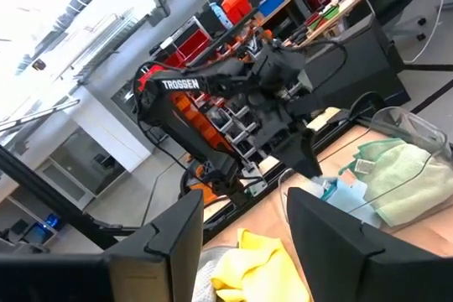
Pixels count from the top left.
Query: vertical distance from gripper axis to the yellow towel located at (255, 277) (tool frame)? (in meters)
Result: 0.333m down
Query: How far to go forward till I'm level with the yellow towel located at (255, 277)? (in meters)
Result: 0.288m
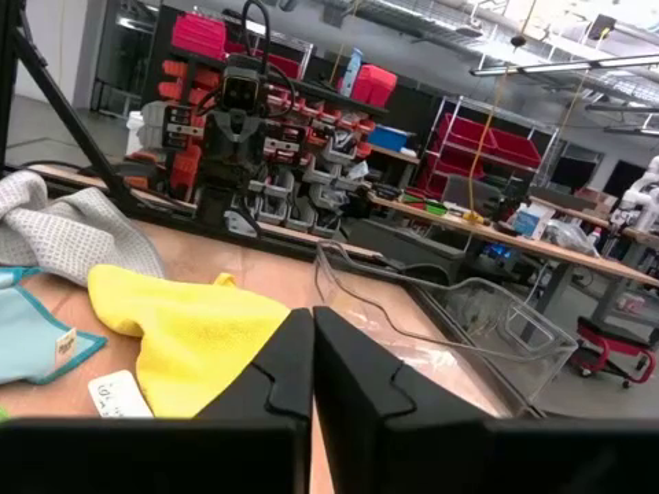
Query: vertical distance from gripper axis to the white tag located at (116, 391) (tool frame)? (in meters)
Result: 0.156m down
Query: How far to go forward till I'm level with the white tag located at (116, 391)? (in meters)
Result: 0.172m
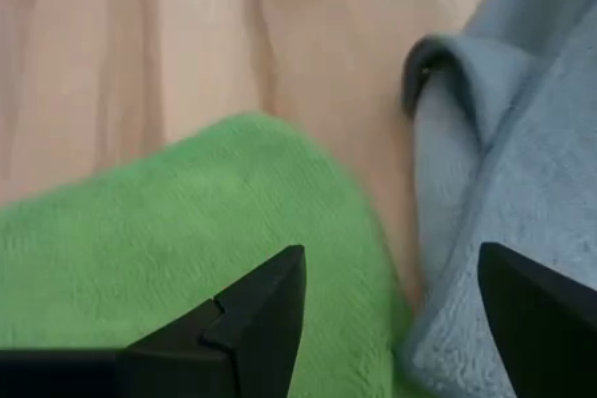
Query: vertical distance from gripper axis to the grey microfiber towel located at (589, 104) (tool frame)? (in meters)
Result: 0.026m up
Query: How far to go forward till I'm level with the grey microfiber towel located at (589, 104)? (in meters)
Result: 0.078m
